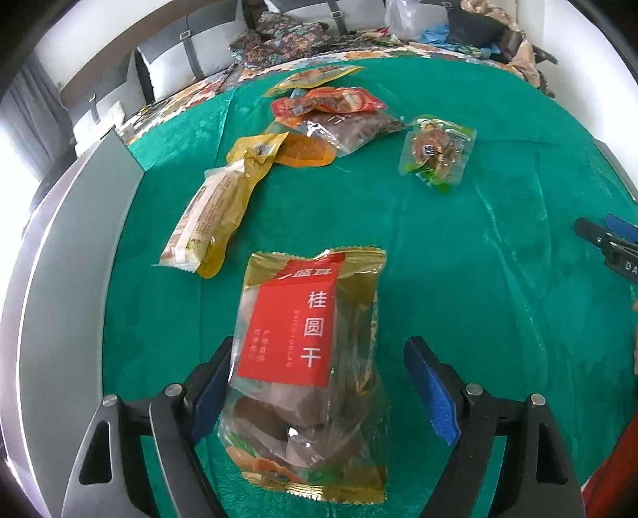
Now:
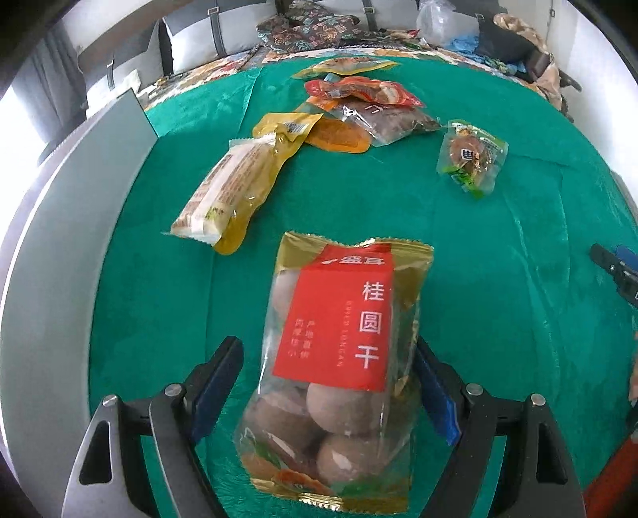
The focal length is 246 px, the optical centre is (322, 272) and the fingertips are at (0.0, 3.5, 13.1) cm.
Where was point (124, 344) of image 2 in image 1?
[131, 364]
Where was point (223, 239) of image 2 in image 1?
[205, 264]
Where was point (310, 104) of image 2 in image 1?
[278, 123]
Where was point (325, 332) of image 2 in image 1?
[277, 338]
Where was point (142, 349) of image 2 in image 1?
[147, 367]
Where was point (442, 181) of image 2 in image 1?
[408, 180]
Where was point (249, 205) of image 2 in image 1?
[225, 231]
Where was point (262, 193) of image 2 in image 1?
[236, 218]
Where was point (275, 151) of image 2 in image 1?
[247, 175]
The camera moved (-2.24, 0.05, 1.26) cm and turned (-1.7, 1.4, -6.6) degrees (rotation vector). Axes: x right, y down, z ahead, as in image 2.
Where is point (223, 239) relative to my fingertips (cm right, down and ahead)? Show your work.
Same point in image 1: (205, 264)
Lens distortion: too large to triangulate
Estimated depth ≈ 14.0 cm
Right of the camera ≈ -6.0 cm
Down from the camera ≈ -2.0 cm
Offset = (right, down, depth) - fingertips = (-6.0, -2.0, 14.0) - (0.0, 3.5, 13.1) = (-6.0, -5.5, 0.9) cm
Would the fingertips close on that exact spot? no
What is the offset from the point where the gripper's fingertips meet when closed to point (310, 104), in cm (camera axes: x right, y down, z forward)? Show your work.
Same point in image 1: (278, 123)
Lens distortion: too large to triangulate
Estimated depth ≈ 22.2 cm
Right of the camera ≈ -1.3 cm
Down from the camera ≈ -18.3 cm
Offset = (right, down, depth) - fingertips = (-1.3, -18.3, 22.2) - (0.0, 3.5, 13.1) = (-1.3, -21.8, 9.1) cm
Would the fingertips close on that exact spot? no
